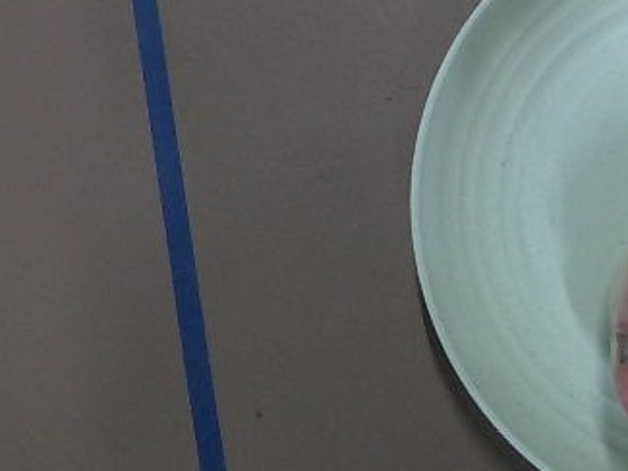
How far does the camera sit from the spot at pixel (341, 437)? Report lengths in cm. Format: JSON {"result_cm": 34.5}
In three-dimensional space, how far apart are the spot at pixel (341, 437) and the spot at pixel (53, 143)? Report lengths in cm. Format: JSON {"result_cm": 16.0}
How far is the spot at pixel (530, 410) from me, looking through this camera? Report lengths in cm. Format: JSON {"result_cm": 31.3}
